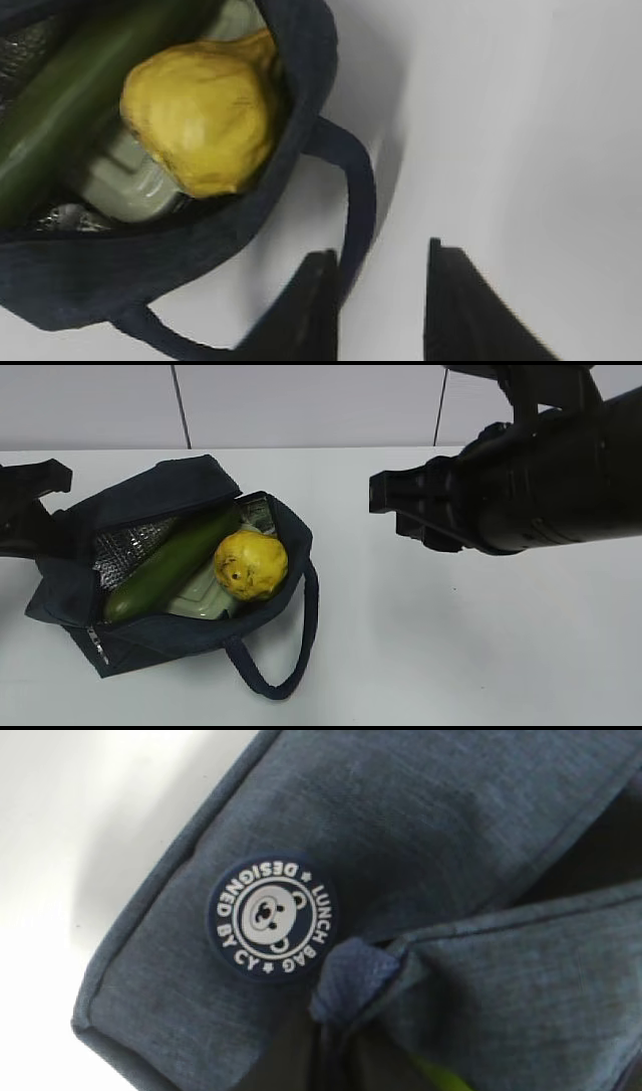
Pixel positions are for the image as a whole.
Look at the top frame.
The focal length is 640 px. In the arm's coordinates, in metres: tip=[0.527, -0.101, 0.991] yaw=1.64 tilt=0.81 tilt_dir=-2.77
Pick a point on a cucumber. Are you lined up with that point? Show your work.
Cucumber: pixel (82, 88)
Going straight down, the gripper lands at: (505, 348)
Offset right in the picture ≈ -0.172 m
Offset up in the picture ≈ 0.115 m
Picture right, in the arm's axes = (cos(yaw), sin(yaw)) = (cos(1.64), sin(1.64)) = (-0.069, 0.998)
Picture up, in the arm's axes = (-sin(yaw), cos(yaw)) = (-0.998, -0.069)
Move = offset right · picture right + offset up · picture up = -0.172 · (-0.069, 0.998) + 0.115 · (-0.998, -0.069) = (-0.103, -0.180) m
Target = tip + move = (0.527, -0.101) + (-0.103, -0.180) = (0.424, -0.281) m
Length of the move = √((-0.103)² + (-0.180)²) = 0.207 m
Lined up (within 0.02 m)? 0.207 ≥ 0.02, so no
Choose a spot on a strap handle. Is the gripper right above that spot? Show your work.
Strap handle: pixel (357, 197)
Going straight down, the gripper lands at: (505, 348)
Offset right in the picture ≈ -0.068 m
Offset up in the picture ≈ 0.076 m
Picture right, in the arm's axes = (cos(yaw), sin(yaw)) = (cos(1.64), sin(1.64)) = (-0.069, 0.998)
Picture up, in the arm's axes = (-sin(yaw), cos(yaw)) = (-0.998, -0.069)
Move = offset right · picture right + offset up · picture up = -0.068 · (-0.069, 0.998) + 0.076 · (-0.998, -0.069) = (-0.071, -0.073) m
Target = tip + move = (0.527, -0.101) + (-0.071, -0.073) = (0.456, -0.174) m
Length of the move = √((-0.071)² + (-0.073)²) = 0.102 m
Lined up (within 0.02 m)? 0.102 ≥ 0.02, so no
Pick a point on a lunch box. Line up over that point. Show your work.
Lunch box: pixel (126, 183)
Going straight down, the gripper lands at: (505, 348)
Offset right in the picture ≈ -0.170 m
Offset up in the picture ≈ 0.079 m
Picture right, in the arm's axes = (cos(yaw), sin(yaw)) = (cos(1.64), sin(1.64)) = (-0.069, 0.998)
Picture up, in the arm's axes = (-sin(yaw), cos(yaw)) = (-0.998, -0.069)
Move = offset right · picture right + offset up · picture up = -0.170 · (-0.069, 0.998) + 0.079 · (-0.998, -0.069) = (-0.067, -0.175) m
Target = tip + move = (0.527, -0.101) + (-0.067, -0.175) = (0.460, -0.276) m
Length of the move = √((-0.067)² + (-0.175)²) = 0.187 m
Lined up already (within 0.02 m)? 0.187 ≥ 0.02, so no
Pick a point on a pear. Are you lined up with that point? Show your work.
Pear: pixel (207, 116)
Going straight down, the gripper lands at: (505, 348)
Offset right in the picture ≈ -0.097 m
Offset up in the picture ≈ 0.085 m
Picture right, in the arm's axes = (cos(yaw), sin(yaw)) = (cos(1.64), sin(1.64)) = (-0.069, 0.998)
Picture up, in the arm's axes = (-sin(yaw), cos(yaw)) = (-0.998, -0.069)
Move = offset right · picture right + offset up · picture up = -0.097 · (-0.069, 0.998) + 0.085 · (-0.998, -0.069) = (-0.078, -0.103) m
Target = tip + move = (0.527, -0.101) + (-0.078, -0.103) = (0.449, -0.204) m
Length of the move = √((-0.078)² + (-0.103)²) = 0.129 m
Lined up (within 0.02 m)? 0.129 ≥ 0.02, so no
